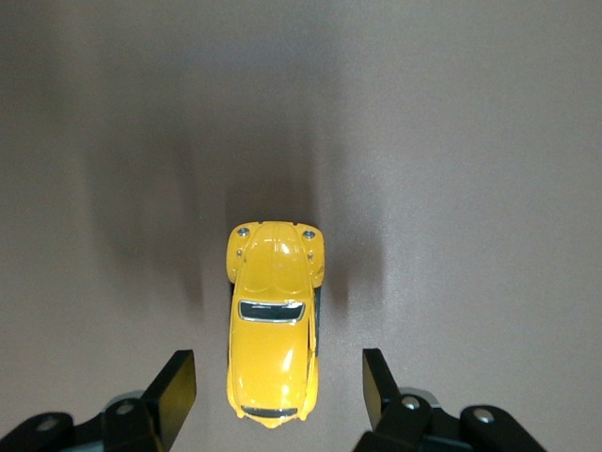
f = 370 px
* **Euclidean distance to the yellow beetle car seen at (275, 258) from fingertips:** 2 in
